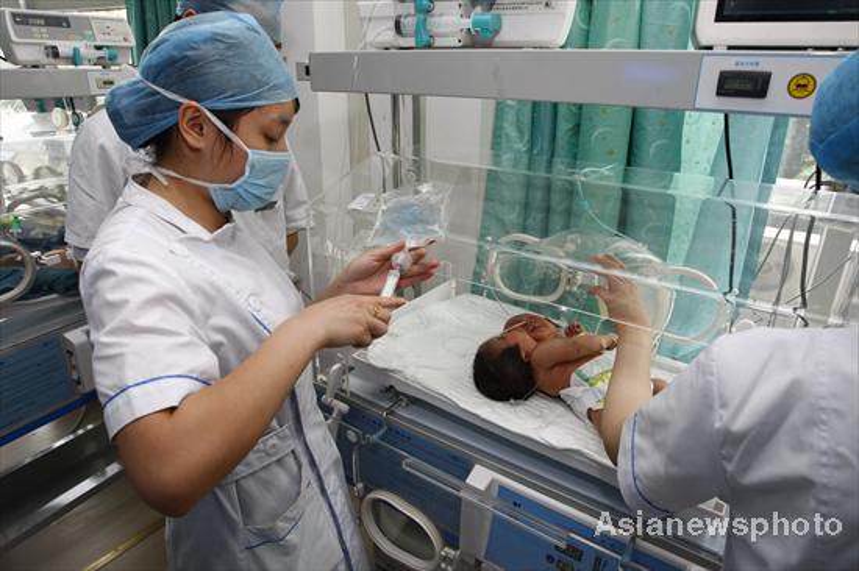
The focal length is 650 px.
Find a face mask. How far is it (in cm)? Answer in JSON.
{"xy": [249, 181], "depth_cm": 91.9}
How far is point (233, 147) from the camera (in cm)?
89.5
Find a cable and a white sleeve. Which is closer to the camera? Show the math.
Cable: at (733, 237), depth: about 134.4 cm
White sleeve: at (142, 336), depth: about 74.9 cm
Compare the depths: 74.9 < 134.4
Closer: white sleeve
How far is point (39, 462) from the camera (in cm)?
182.1
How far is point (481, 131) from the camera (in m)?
1.89
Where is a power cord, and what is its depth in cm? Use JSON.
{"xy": [730, 206], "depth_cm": 135.3}
